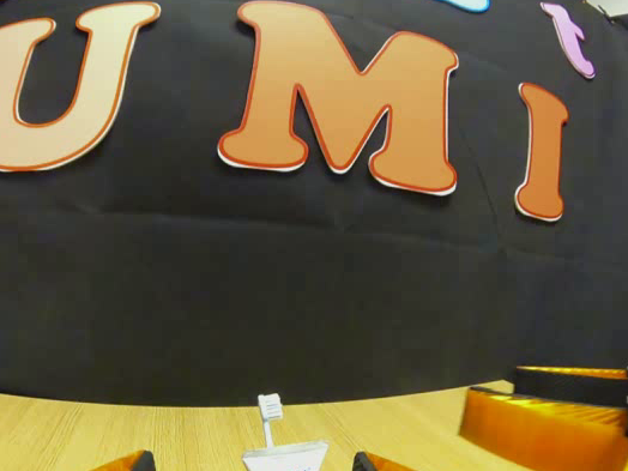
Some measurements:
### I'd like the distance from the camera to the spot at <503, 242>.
675 mm

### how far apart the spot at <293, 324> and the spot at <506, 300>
432 mm

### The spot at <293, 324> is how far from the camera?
559 mm

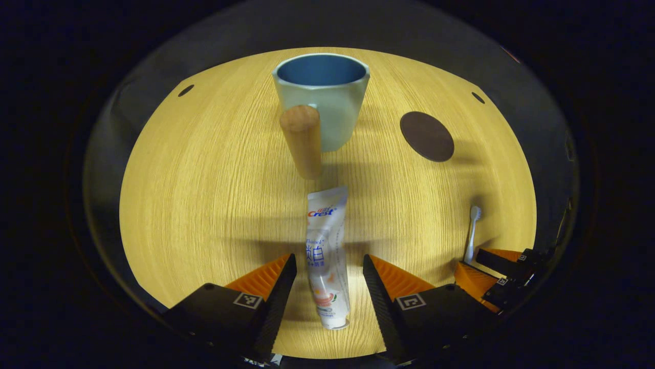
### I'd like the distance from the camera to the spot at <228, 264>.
143 mm

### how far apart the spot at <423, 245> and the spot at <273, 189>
183 mm

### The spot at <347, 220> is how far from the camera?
161 mm

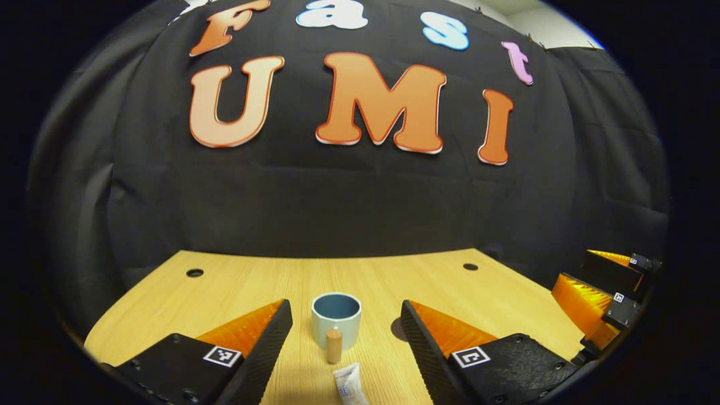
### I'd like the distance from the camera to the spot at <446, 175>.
656 mm

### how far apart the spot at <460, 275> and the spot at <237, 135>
800 mm

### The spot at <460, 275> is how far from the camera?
556 mm

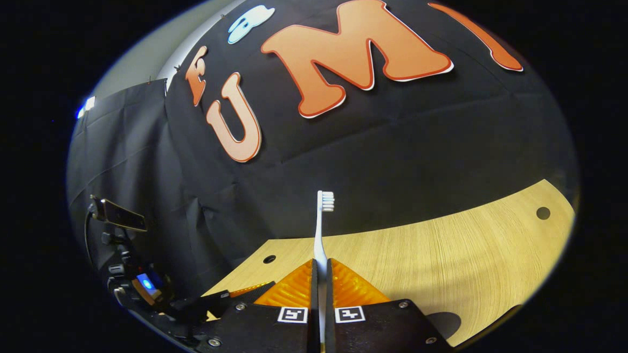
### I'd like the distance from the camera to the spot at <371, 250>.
403 mm

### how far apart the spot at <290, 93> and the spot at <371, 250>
498 mm

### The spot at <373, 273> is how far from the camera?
319 mm

